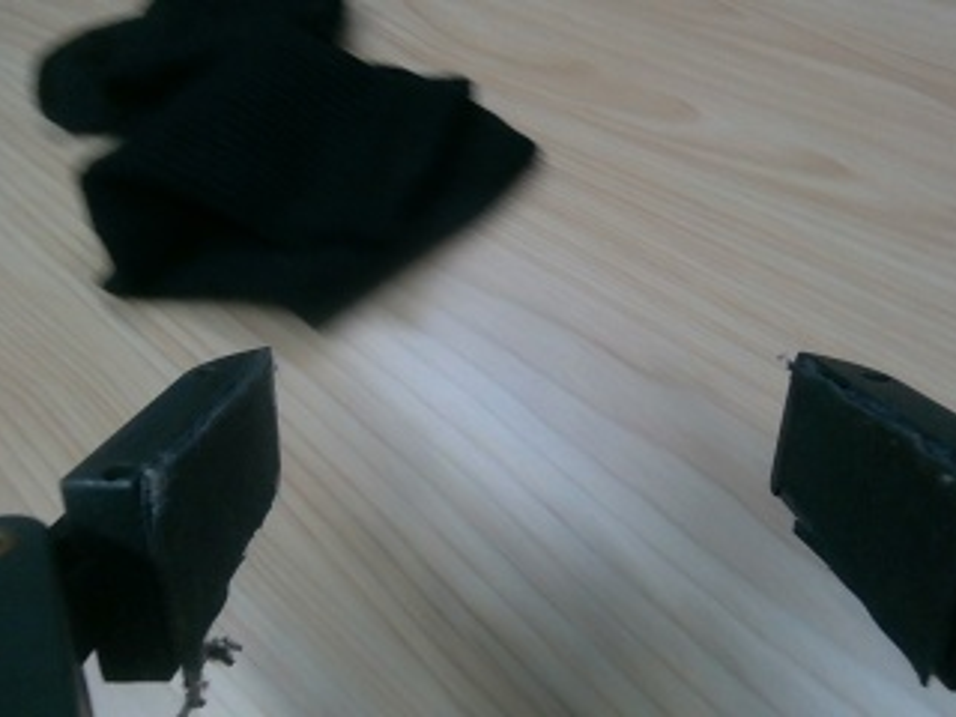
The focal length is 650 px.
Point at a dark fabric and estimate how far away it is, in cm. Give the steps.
Location: (303, 162)
Endpoints: (94, 161), (527, 161)
Size in pixels = 527 - 94 = 433 px
Actual size ≈ 12.1 cm
Distance = focal length · actual size / size in pixels = 650 · 12.1 / 433 = 18.2 cm
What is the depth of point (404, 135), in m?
0.191
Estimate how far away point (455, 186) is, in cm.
19.4
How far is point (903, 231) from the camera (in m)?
0.174
